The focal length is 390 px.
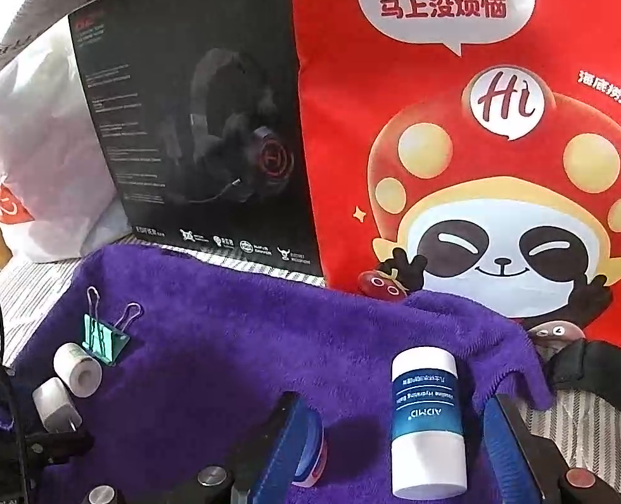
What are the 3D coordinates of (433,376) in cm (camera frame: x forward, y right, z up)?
(17.8, 6.0, -6.2)

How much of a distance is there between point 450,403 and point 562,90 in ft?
0.506

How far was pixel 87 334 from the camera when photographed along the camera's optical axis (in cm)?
26.4

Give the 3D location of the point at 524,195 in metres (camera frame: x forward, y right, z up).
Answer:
(0.163, 0.099, 0.029)

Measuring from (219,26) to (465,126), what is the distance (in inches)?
5.84

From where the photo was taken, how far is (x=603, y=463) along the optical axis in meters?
0.151

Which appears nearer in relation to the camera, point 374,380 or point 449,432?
point 449,432

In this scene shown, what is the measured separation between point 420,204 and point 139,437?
218 mm

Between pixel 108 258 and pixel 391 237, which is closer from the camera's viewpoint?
pixel 391 237

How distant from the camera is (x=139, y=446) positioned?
206mm

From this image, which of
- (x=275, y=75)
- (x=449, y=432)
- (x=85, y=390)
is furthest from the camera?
(x=85, y=390)

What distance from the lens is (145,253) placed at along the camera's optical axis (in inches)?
11.51

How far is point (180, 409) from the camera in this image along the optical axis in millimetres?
222

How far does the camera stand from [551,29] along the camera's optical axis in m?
0.117

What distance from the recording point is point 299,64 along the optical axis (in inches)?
7.62

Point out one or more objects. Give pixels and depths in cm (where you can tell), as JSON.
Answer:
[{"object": "red panda bag", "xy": [514, 124], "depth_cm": 14.8}, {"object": "pink-and-blue case", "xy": [312, 453]}, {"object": "blue-and-white bottle", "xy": [427, 422], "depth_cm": 16.0}]

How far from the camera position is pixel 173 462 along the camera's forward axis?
19.6cm

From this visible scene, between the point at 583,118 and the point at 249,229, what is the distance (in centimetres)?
23.1
